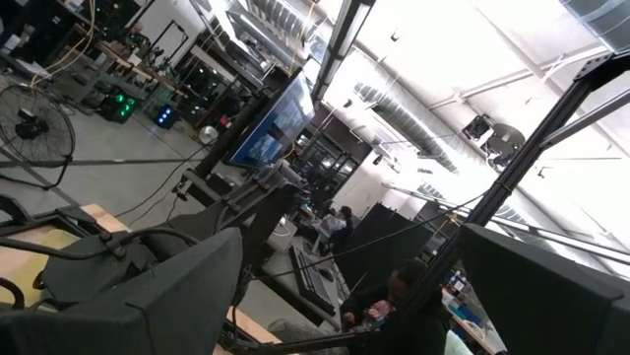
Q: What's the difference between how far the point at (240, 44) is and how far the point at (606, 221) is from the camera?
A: 1.63 m
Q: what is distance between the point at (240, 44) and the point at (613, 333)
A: 6.09 m
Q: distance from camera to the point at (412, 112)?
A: 4.81 m
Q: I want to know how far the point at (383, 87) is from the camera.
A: 4.75 m
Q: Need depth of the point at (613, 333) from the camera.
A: 0.06 m
